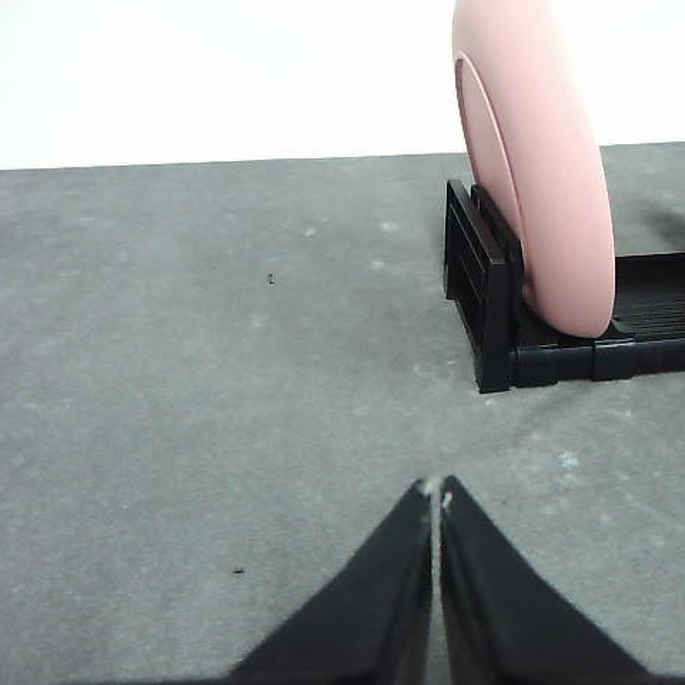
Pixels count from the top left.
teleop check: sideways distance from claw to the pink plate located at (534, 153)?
39 mm to the right
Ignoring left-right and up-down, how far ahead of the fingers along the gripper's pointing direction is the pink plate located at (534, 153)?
172 mm
